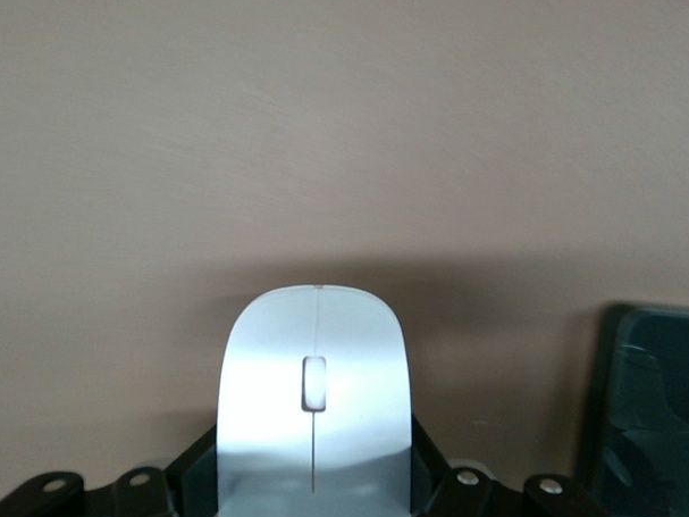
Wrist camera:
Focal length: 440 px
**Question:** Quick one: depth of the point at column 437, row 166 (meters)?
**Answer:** 0.173 meters

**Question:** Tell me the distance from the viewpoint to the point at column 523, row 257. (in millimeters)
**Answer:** 178 millimeters

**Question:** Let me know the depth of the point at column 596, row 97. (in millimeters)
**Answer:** 172 millimeters

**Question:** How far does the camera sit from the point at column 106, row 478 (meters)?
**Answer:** 0.187 meters

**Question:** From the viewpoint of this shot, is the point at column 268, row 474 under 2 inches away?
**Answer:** no

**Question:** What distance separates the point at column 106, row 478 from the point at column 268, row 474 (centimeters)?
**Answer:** 11.8 centimeters

